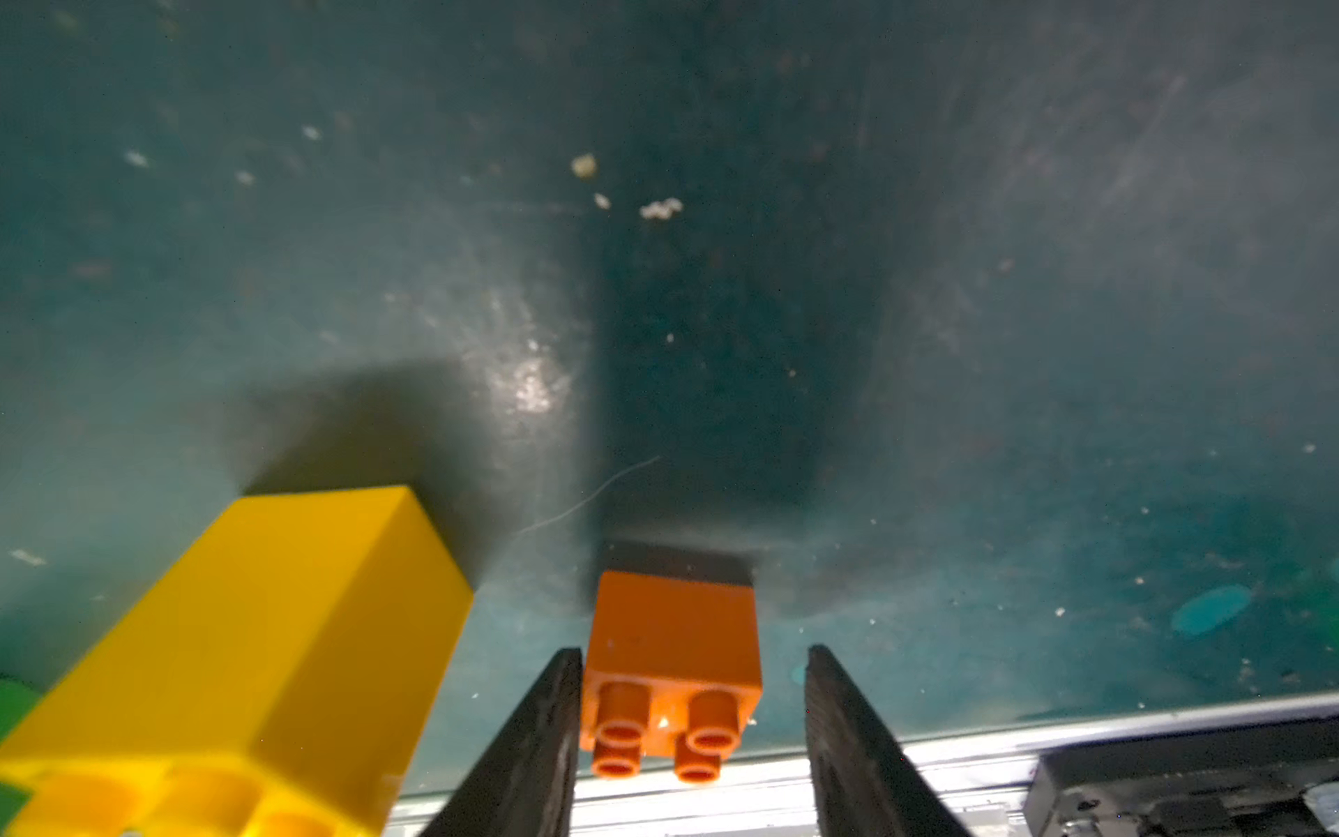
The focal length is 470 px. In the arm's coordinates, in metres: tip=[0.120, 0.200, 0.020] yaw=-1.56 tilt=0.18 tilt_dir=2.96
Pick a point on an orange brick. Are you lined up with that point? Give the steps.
Orange brick: at (670, 651)
Spot straight below the gripper: (679, 680)
Gap right in the image ~ -0.002 m
Gap up in the image ~ 0.018 m
Image right, in the arm's axes = (cos(yaw), sin(yaw)) = (cos(-1.56), sin(-1.56)) = (0.011, -1.000)
Image up, in the arm's axes = (-sin(yaw), cos(yaw)) = (1.000, 0.011)
Move = gap right * image right + gap up * image up = -0.002 * (0.011, -1.000) + 0.018 * (1.000, 0.011) = (0.018, 0.002) m
Target = tip + move = (0.120, 0.200) + (0.018, 0.002) = (0.138, 0.202) m
Distance to move = sqrt(0.018**2 + 0.002**2) = 0.018 m
Lined up (within 0.02 m)? 0.018 < 0.02, so yes
